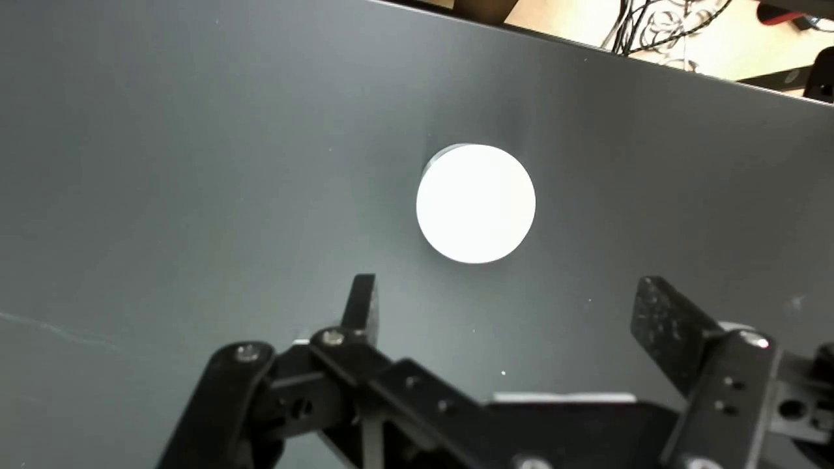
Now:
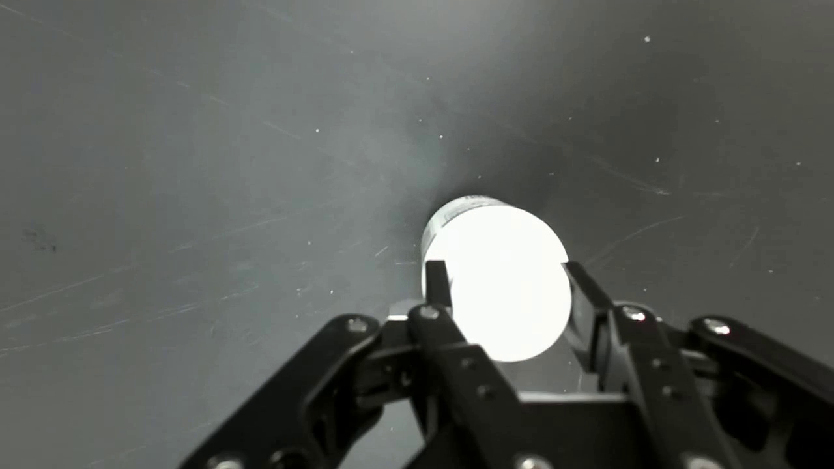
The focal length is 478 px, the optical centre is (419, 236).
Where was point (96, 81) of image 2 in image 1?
[105, 437]
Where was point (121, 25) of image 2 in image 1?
[118, 399]
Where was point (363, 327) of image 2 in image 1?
on the gripper
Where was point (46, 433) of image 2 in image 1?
out of view
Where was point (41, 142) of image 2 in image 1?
out of view
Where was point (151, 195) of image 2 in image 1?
out of view
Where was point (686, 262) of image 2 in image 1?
out of view
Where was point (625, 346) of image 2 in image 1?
on the gripper
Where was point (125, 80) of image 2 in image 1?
[127, 434]
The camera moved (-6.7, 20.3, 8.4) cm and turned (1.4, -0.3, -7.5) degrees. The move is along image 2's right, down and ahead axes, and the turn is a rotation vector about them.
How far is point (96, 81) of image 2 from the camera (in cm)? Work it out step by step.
In image 1: (105, 437)
Lens distortion: small
With the camera's turn undone = (105, 437) rotated by (-1.4, 0.3, 7.5) degrees = (81, 407)
Disparity in y = 407 - 81 = 326 px
Pixels from centre = 407 - 236 = 171 px
Depth = (focal length * move down - pixels from centre * move ahead) / disparity = (478 * 20.3 - 171 * 8.4) / 326 = (9703.4 - 1436.4) / 326 = 8267 / 326 = 25.4 cm
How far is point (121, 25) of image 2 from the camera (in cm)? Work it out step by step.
In image 1: (118, 399)
Lens distortion: small
With the camera's turn undone = (118, 399) rotated by (-1.4, 0.3, 7.5) degrees = (100, 371)
Disparity in y = 371 - 25 = 346 px
Pixels from centre = 371 - 236 = 135 px
Depth = (focal length * move down - pixels from centre * move ahead) / disparity = (478 * 20.3 - 135 * 8.4) / 346 = (9703.4 - 1134) / 346 = 8569.4 / 346 = 24.8 cm
